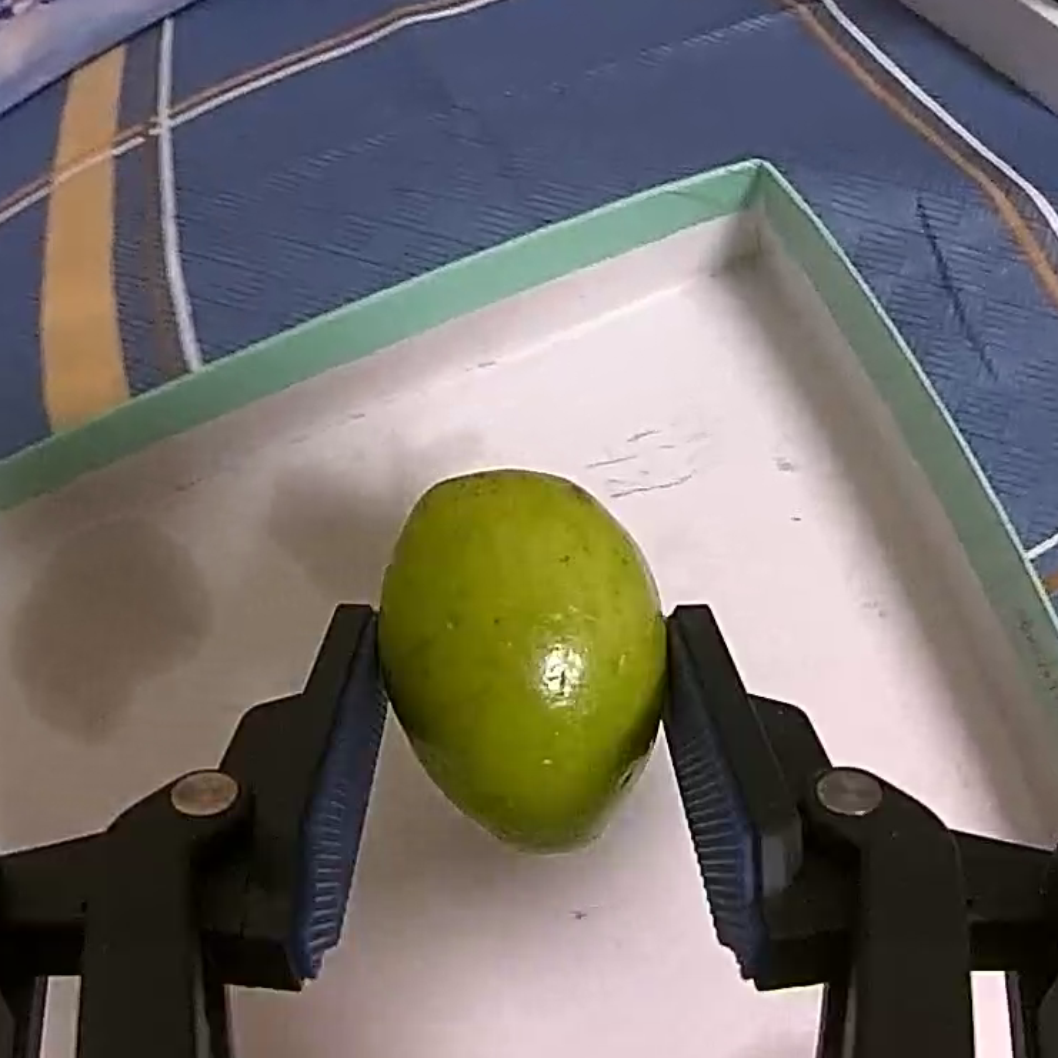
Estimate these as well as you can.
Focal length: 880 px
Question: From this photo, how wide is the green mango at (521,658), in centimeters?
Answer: 3.6 centimeters

